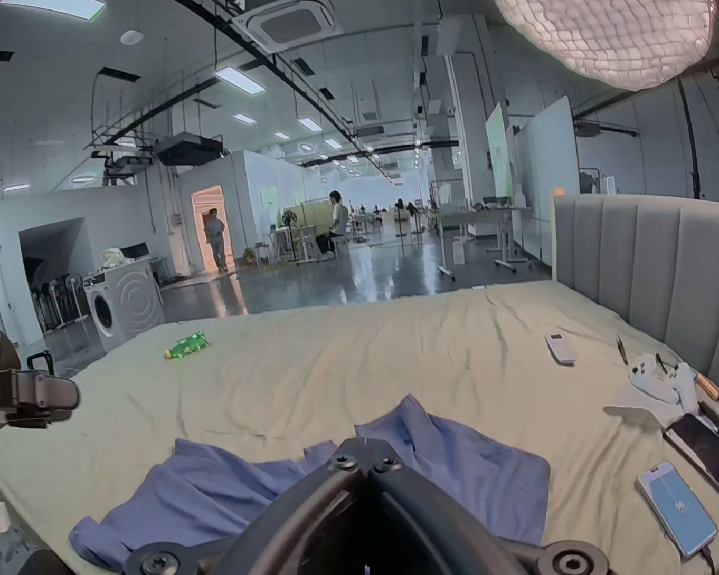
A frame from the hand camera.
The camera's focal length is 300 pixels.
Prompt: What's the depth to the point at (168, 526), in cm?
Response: 27.3 centimeters

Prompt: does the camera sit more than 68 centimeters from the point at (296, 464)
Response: no

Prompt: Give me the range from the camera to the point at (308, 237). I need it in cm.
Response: 578.3 centimeters

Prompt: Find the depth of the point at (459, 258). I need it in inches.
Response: 150.0 inches

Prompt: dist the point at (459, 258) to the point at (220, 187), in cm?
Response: 624.4 centimeters

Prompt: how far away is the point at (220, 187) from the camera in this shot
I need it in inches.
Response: 275.9 inches

